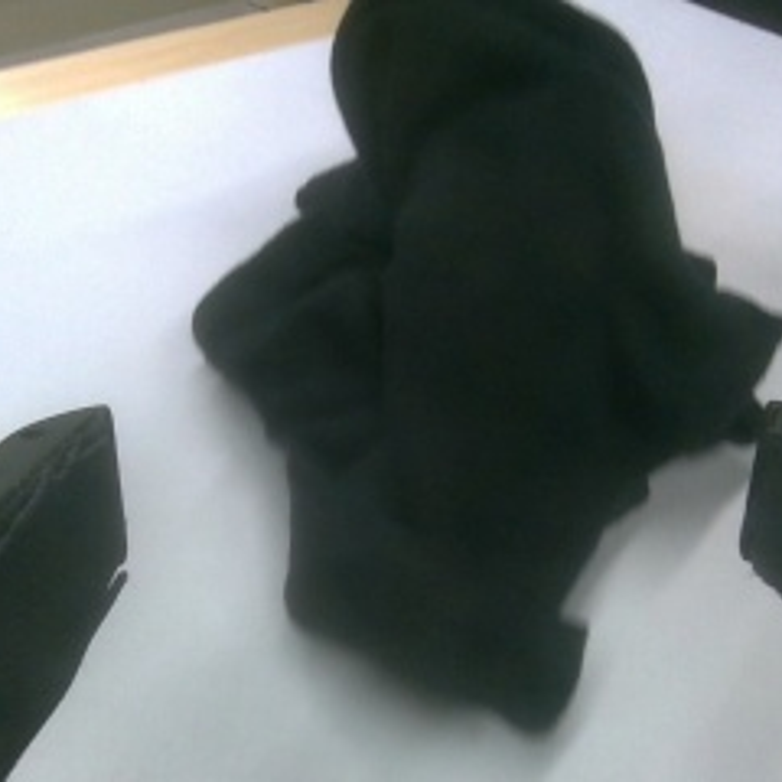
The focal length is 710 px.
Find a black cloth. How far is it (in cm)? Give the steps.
Pixel: (483, 347)
Endpoints: (341, 636), (632, 53)
Size in pixels = sqrt((632 - 341)^2 + (636 - 53)^2) = 652 px
Actual size ≈ 17.1 cm
Depth = focal length * actual size / size in pixels = 710 * 17.1 / 652 = 18.6 cm
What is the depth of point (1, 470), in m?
0.079
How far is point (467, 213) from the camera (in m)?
0.178
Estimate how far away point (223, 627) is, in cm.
17.7
